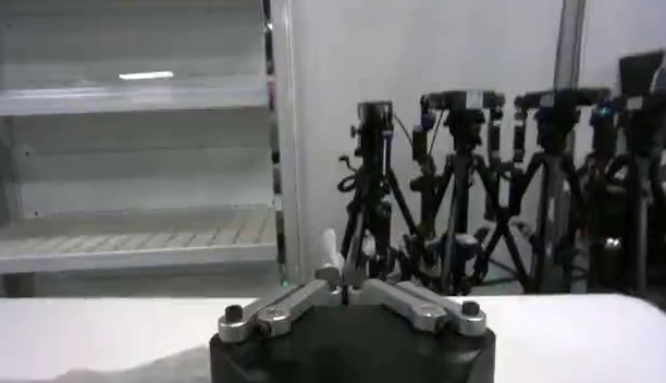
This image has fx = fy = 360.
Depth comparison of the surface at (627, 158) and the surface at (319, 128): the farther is the surface at (319, 128).
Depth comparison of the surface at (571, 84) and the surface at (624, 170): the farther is the surface at (571, 84).
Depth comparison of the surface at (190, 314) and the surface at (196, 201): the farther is the surface at (196, 201).
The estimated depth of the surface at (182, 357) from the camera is 0.368 metres.
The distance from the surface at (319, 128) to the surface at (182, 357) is 1.094 metres.
